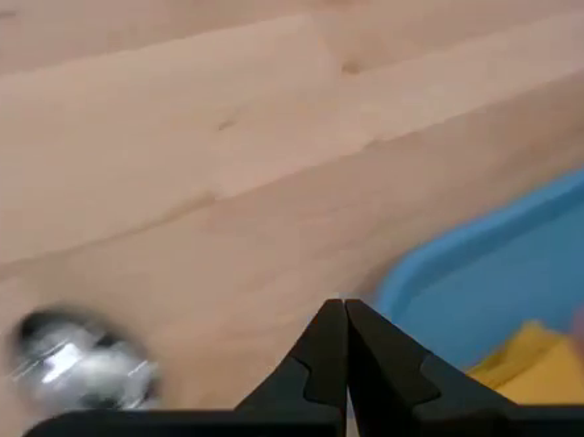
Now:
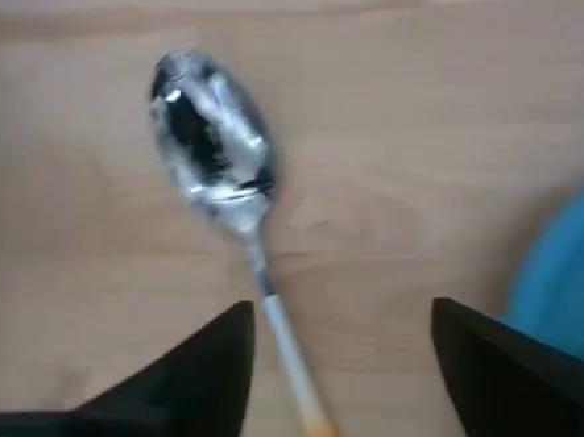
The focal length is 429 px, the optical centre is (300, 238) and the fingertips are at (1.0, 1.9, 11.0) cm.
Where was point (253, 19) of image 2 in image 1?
[82, 247]
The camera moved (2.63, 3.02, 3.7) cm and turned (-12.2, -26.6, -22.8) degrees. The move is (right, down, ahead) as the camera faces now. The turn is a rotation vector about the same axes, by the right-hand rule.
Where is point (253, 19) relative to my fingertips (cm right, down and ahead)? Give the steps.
Match in image 1: (82, 247)
Lens distortion: small
Without the rotation = (82, 247) rotated by (12.2, 26.6, 22.8) degrees = (320, 118)
Parallax in y = 118 − 19 = 99 px
Pixels from centre = 118 − 238 = -120 px
Depth = (focal length × move down − pixels from centre × move ahead) / parallax = (429 × 3.02 − (-120) × 3.7) / 99 = (1295.58 − (-444)) / 99 = 1739.58 / 99 = 17.6 cm
Right of the camera = (x − centre x) × depth / focal length = (253 − 300) × 17.6 / 429 = -1.9 cm
Down from the camera = (y − centre y) × depth / focal length = (19 − 238) × 17.6 / 429 = -9.0 cm
From the fingertips = (right, down, depth) − fingertips = (-1.9, -9.0, 17.6) − (1.0, 1.9, 11.0) = (-2.9, -10.9, 6.6) cm
Between the fingers? no
